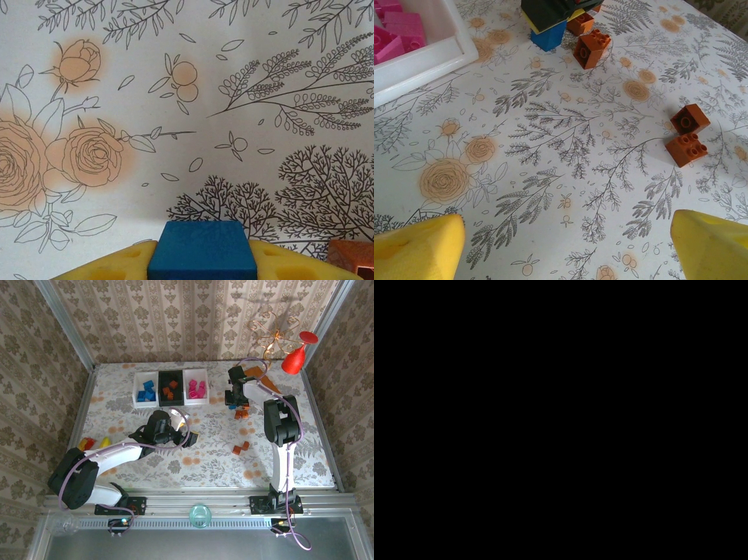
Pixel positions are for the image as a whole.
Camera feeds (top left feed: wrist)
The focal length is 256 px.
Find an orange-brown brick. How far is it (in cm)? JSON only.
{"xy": [370, 267], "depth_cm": 8.4}
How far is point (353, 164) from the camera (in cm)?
10.3
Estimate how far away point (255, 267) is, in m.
0.070
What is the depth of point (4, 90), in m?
0.110
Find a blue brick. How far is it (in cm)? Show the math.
Pixel: (201, 262)
Opposite edges: (148, 266), (256, 266)
Span in the image = 256 − 148 = 108 px
Actual span ≈ 3.0 cm
Depth = focal length × actual span / span in the image = 256 × 3.0 / 108 = 7.1 cm
